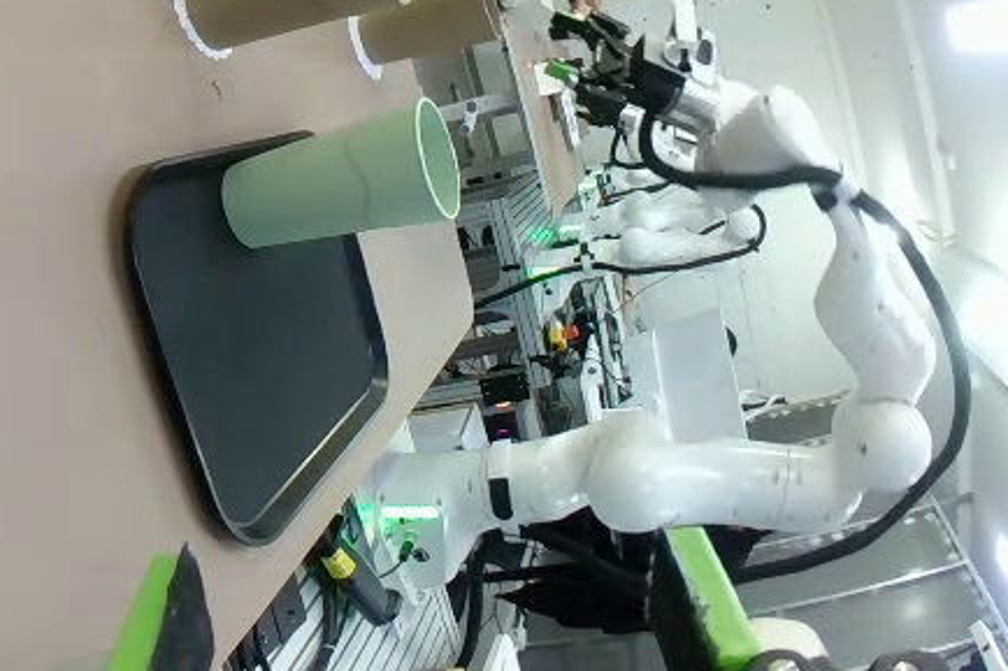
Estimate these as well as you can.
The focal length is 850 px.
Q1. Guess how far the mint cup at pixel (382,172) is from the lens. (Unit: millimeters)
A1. 549 mm

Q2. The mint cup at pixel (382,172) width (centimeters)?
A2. 7.0 cm

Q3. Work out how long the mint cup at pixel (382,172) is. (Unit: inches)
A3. 6.8 in

